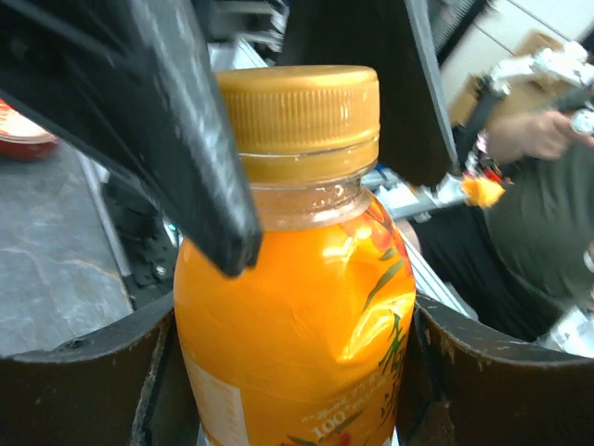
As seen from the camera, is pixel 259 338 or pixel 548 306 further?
pixel 548 306

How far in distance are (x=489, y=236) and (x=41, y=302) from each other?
991 millimetres

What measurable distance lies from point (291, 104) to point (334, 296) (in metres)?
0.037

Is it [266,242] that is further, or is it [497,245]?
[497,245]

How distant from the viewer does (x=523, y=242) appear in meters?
0.891

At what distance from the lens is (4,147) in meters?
0.512

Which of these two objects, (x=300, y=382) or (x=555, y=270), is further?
(x=555, y=270)

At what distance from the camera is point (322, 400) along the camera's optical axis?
0.248ft

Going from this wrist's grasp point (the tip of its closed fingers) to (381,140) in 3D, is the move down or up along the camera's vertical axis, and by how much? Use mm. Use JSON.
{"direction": "up", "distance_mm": 42}

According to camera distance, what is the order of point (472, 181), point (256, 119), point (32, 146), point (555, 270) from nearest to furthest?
point (256, 119), point (32, 146), point (555, 270), point (472, 181)

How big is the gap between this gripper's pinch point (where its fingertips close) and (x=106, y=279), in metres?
0.437

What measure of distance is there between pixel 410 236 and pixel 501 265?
268 mm

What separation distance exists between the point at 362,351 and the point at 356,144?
0.041 meters

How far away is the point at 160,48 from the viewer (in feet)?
0.171

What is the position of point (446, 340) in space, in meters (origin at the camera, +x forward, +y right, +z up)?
(0.080, 0.032, -0.026)

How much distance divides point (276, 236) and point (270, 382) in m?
0.030

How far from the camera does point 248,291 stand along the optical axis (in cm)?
7.2

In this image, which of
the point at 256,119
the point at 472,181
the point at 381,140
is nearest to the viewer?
the point at 256,119

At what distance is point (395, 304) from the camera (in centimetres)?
8.3

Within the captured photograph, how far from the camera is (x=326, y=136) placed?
0.066 metres

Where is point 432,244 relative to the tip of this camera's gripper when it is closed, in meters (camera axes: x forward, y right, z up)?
(0.789, 0.339, -0.035)

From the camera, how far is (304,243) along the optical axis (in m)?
0.074

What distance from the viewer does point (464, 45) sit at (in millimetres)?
3512

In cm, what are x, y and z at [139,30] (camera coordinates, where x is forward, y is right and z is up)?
(5.2, -2.3, 2.8)

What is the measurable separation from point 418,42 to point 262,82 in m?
0.045

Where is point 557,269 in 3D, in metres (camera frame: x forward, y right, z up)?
(0.854, 0.605, -0.109)

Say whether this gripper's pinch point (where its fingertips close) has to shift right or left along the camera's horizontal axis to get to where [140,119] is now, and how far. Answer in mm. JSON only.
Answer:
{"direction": "left", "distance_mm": 25}
